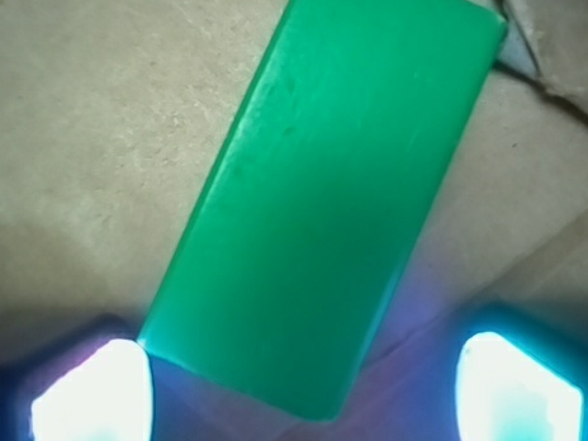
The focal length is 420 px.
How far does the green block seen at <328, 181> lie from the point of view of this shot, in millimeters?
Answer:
Close to 74 mm.
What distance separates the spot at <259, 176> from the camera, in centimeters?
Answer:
It's 7.4 cm away.
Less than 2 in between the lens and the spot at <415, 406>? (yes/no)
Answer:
no
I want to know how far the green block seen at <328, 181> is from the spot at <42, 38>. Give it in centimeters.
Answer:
Just about 6.7 cm.
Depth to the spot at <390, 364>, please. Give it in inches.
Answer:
Estimated at 3.5 in.
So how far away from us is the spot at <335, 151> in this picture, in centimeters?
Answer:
It's 7.3 cm away.
